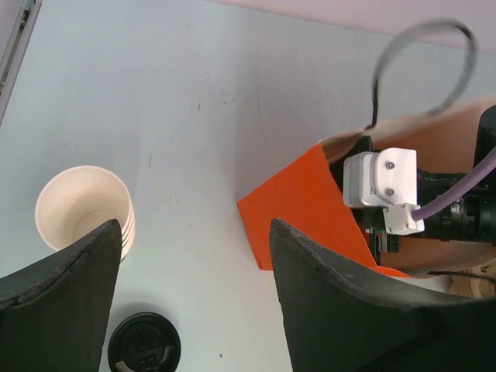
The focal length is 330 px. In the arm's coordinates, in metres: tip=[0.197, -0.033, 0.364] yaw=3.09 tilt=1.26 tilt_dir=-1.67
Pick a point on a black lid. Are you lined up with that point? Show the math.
Black lid: at (145, 342)
Spot straight below the gripper: (161, 290)
Offset right in the image: about -0.021 m
Offset up in the image: about -0.067 m
Image right, in the arm's axes = (cos(yaw), sin(yaw)) = (cos(3.09), sin(3.09)) = (-0.999, 0.052)
Image up, in the arm's axes = (-sin(yaw), cos(yaw)) = (-0.052, -0.999)
Move = offset right * image right + offset up * image up = -0.021 * (-0.999, 0.052) + (-0.067) * (-0.052, -0.999) = (0.024, 0.066) m
New position = tip + move = (0.197, -0.033) + (0.024, 0.066) = (0.221, 0.033) m
Length of the move = sqrt(0.024^2 + 0.066^2) = 0.070 m
Lined up (within 0.02 m)? 0.070 >= 0.02, so no
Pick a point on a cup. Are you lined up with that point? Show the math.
Cup: at (84, 198)
Spot straight below the gripper: (161, 290)
Offset right in the image: about -0.097 m
Offset up in the image: about 0.088 m
Image right, in the arm's axes = (cos(yaw), sin(yaw)) = (cos(3.09), sin(3.09)) = (-0.999, 0.052)
Image up, in the arm's axes = (-sin(yaw), cos(yaw)) = (-0.052, -0.999)
Move = offset right * image right + offset up * image up = -0.097 * (-0.999, 0.052) + 0.088 * (-0.052, -0.999) = (0.092, -0.093) m
New position = tip + move = (0.197, -0.033) + (0.092, -0.093) = (0.289, -0.126) m
Length of the move = sqrt(0.092^2 + (-0.093)^2) = 0.131 m
Lined up (within 0.02 m)? 0.131 >= 0.02, so no
